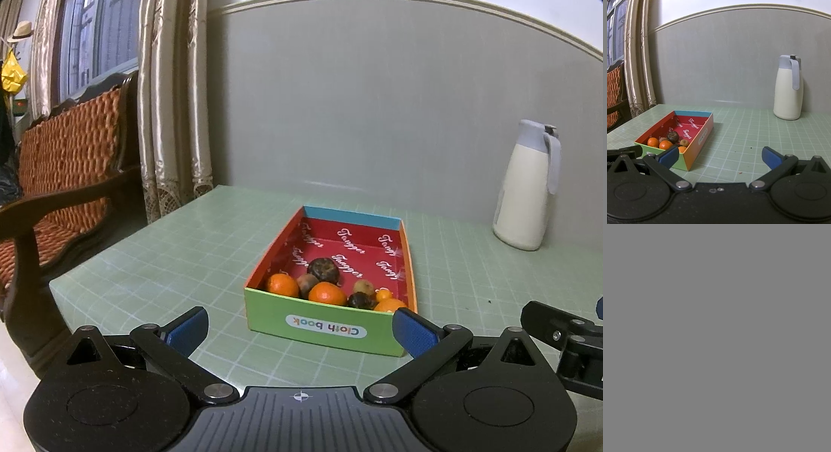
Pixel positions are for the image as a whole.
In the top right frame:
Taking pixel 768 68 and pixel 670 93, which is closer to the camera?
pixel 768 68

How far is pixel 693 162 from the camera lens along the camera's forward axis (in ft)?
1.000

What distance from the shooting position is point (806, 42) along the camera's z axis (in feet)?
1.450

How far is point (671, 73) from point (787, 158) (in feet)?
2.707

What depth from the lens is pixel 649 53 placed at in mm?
768

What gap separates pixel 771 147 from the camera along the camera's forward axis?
34.0 centimetres

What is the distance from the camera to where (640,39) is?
0.660m

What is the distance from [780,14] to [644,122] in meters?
0.847

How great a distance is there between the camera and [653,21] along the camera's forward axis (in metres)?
0.689

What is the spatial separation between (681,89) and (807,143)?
2.391 feet

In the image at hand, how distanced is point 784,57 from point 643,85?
0.858m

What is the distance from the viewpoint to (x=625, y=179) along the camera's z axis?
0.157ft

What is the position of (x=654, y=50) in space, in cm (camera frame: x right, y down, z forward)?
(-45.6, -43.6, 75.3)

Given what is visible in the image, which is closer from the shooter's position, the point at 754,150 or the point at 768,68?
the point at 754,150

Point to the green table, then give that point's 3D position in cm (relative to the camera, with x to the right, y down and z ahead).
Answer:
(758, 137), at (12.8, 8.3, 39.5)

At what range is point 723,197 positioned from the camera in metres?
0.047

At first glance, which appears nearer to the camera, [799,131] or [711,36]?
[799,131]

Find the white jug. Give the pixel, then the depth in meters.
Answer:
[788, 89], 0.439 meters

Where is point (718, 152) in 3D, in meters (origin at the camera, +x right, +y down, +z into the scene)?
(-0.002, 0.111, 0.345)
